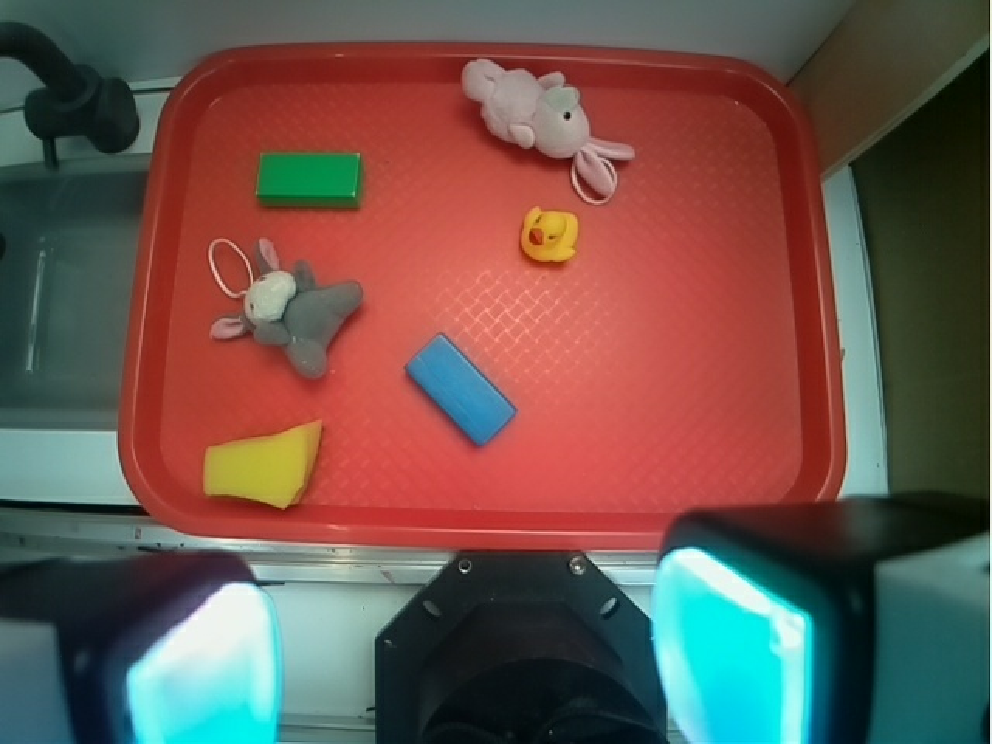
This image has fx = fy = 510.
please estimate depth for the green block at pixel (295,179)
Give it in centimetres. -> About 29cm.
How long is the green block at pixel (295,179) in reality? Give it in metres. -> About 0.06m.
